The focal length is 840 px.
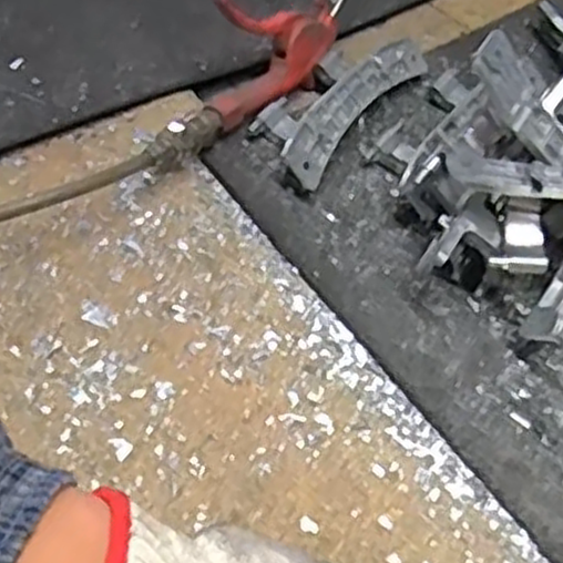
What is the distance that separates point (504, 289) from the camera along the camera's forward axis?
1.613 ft

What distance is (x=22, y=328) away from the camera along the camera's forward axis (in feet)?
1.482

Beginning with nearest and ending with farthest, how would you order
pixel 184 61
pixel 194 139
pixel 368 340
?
pixel 368 340 → pixel 194 139 → pixel 184 61

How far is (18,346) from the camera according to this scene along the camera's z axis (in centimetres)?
44.5

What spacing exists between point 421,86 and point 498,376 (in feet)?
0.768

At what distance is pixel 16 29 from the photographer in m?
0.590

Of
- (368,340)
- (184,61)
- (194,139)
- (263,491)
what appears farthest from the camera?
(184,61)

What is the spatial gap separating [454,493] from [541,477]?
43mm

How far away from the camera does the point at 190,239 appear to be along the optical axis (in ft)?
1.628

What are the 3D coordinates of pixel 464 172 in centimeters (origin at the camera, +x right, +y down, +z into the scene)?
(9.8, -5.9, 44.9)

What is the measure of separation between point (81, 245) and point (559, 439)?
0.282m

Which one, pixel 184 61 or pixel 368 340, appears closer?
pixel 368 340

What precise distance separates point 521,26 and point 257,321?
34.0 centimetres

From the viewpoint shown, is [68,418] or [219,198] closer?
[68,418]

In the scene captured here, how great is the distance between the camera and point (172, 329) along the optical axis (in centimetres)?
45.9

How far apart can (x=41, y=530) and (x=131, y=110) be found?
13.96 inches

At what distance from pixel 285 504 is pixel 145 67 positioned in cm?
31.9

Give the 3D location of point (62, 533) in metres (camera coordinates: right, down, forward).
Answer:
(-0.066, 0.075, 0.258)

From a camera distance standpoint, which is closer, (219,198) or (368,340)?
(368,340)

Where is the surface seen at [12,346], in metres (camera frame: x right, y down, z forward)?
(-0.141, 0.034, 0.444)

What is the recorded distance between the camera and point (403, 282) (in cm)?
48.3

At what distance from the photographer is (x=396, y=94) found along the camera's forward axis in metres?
0.584

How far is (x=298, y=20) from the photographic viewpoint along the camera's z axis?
1.816ft
